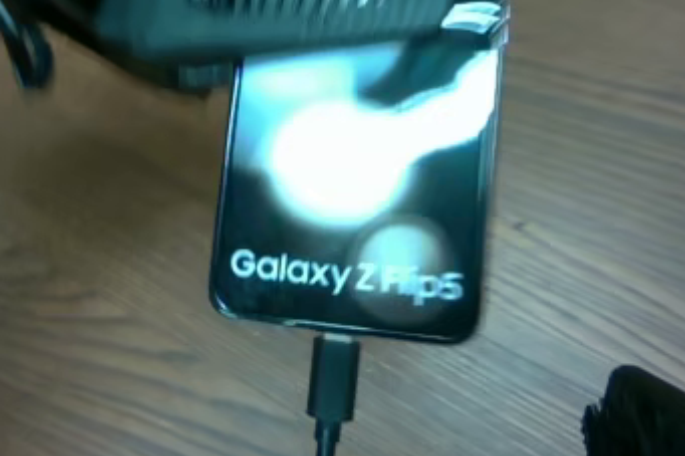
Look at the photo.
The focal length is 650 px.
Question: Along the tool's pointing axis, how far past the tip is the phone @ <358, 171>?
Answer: Looks like 81 mm.

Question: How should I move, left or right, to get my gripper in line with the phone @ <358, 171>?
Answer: Pretty sure it's right.

